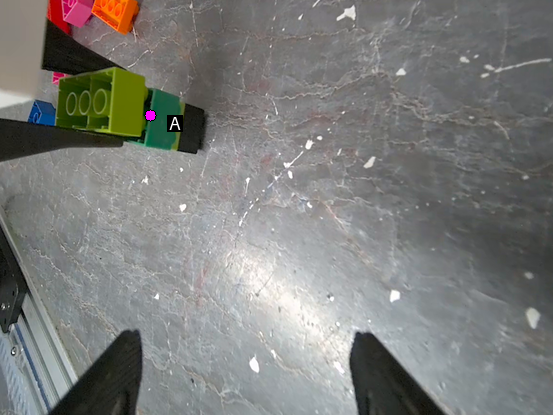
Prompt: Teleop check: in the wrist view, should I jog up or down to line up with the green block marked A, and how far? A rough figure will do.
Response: Up by 23 mm

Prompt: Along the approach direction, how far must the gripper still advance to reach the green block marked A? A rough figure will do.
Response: 124 mm

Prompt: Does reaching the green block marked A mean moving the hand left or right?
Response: Left

